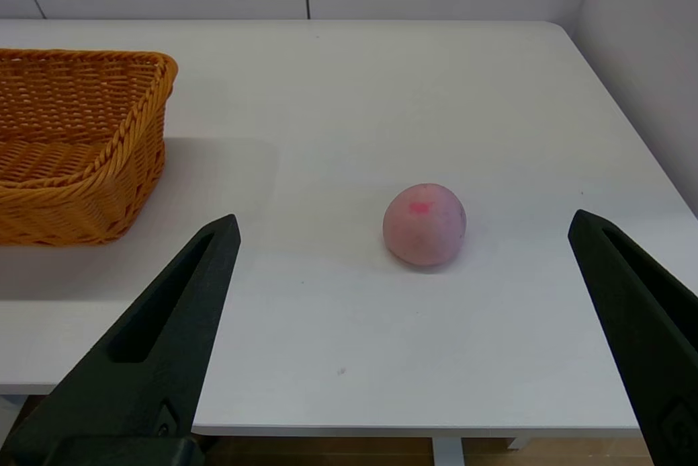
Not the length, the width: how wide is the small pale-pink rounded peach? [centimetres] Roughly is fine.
6 centimetres
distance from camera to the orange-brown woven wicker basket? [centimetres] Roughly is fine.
40 centimetres
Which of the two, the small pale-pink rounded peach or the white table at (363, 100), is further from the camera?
The white table
